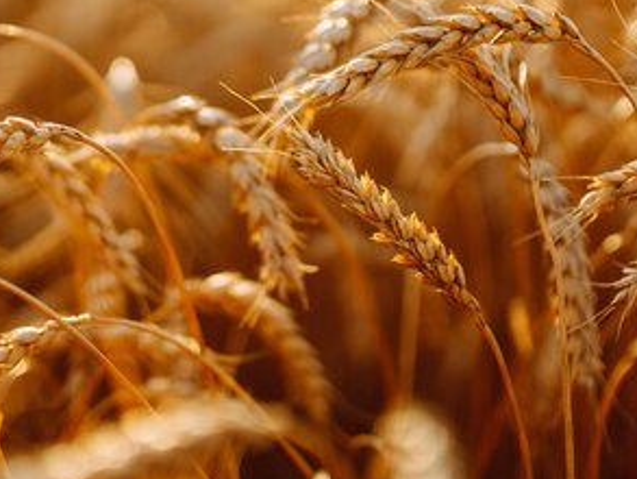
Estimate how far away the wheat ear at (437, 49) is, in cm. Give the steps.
Edge pixels: (271, 107), (601, 55)
True span: about 10.2 cm
Span in the image = sqrt((601 - 271)^2 + (107 - 55)^2) = 334 px
Focal length: about 1780 px
Depth = focal length * true span / span in the image = 1780 * 10.2 / 334 = 54.4 cm
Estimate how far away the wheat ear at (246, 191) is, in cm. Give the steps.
Edge pixels: (156, 104), (303, 291)
True span: about 7.9 cm
Span in the image = sqrt((303 - 156)^2 + (291 - 104)^2) = 238 px
Depth = focal length * true span / span in the image = 1780 * 7.9 / 238 = 59.1 cm
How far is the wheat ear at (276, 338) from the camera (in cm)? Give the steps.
Edge pixels: (187, 280), (329, 419)
True span: about 7.5 cm
Span in the image = sqrt((329 - 187)^2 + (419 - 280)^2) = 199 px
Depth = focal length * true span / span in the image = 1780 * 7.5 / 199 = 67.1 cm
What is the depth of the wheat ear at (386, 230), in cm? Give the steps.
Edge pixels: (288, 137), (480, 305)
True span: about 7.9 cm
Span in the image = sqrt((480 - 288)^2 + (305 - 137)^2) = 255 px
Depth = focal length * true span / span in the image = 1780 * 7.9 / 255 = 55.1 cm
